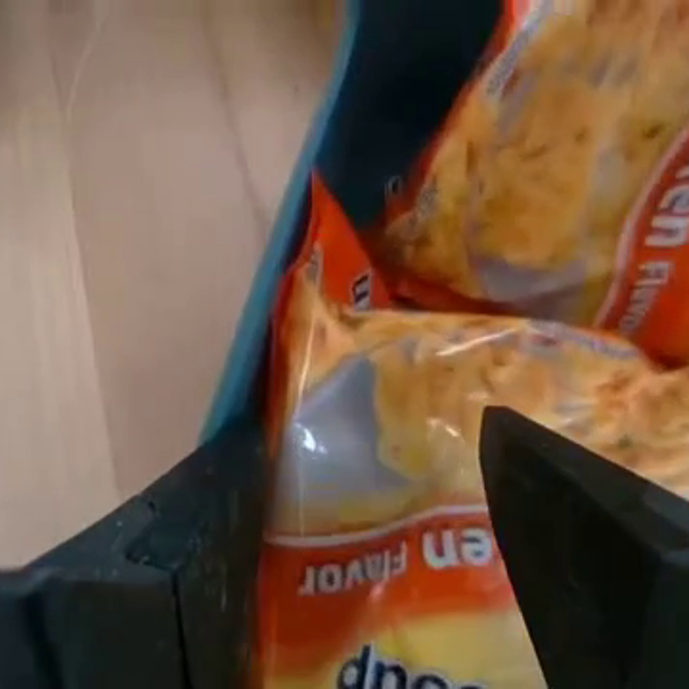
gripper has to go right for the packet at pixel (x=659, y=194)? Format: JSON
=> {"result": true}
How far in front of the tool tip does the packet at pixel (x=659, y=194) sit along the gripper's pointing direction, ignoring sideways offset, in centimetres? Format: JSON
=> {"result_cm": 3.2}
